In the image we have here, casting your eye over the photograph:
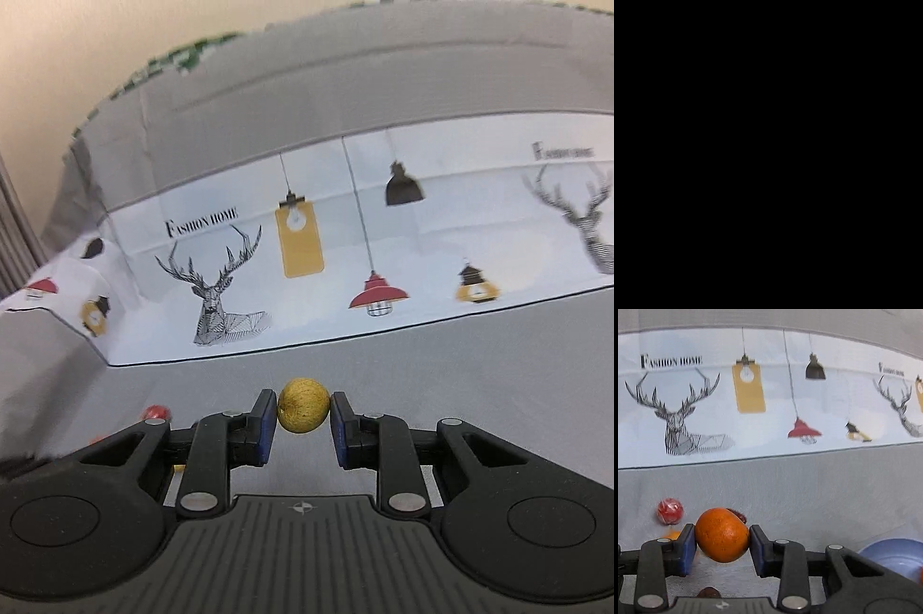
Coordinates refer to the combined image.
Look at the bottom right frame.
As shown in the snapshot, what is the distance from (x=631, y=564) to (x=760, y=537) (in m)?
0.065

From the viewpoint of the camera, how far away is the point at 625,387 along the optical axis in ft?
1.316

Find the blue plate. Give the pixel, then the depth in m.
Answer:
(886, 552), 0.249 m

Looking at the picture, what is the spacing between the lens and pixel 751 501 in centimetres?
32.3

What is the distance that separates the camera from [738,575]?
224 mm

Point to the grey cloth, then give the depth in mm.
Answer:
(830, 501), 345 mm

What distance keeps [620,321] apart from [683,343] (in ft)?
0.475

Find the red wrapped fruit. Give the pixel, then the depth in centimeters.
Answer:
(670, 511), 25.3 centimeters

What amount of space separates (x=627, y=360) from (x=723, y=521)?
0.425 metres

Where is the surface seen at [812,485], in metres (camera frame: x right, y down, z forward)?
(0.065, 0.036, 0.372)

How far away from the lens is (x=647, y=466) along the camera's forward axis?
34.7 cm

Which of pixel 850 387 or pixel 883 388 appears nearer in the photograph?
pixel 850 387

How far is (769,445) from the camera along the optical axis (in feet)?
1.499

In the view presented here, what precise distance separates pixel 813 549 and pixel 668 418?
347 millimetres

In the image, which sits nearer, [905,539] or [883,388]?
[905,539]

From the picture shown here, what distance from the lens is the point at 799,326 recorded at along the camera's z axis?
520 millimetres

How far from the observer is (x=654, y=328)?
39.8 cm

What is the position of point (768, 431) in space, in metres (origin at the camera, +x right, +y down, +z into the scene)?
(-0.003, -0.061, 0.485)

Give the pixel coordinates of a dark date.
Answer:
(739, 515)

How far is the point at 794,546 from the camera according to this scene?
0.336 feet

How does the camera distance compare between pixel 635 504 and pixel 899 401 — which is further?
pixel 899 401
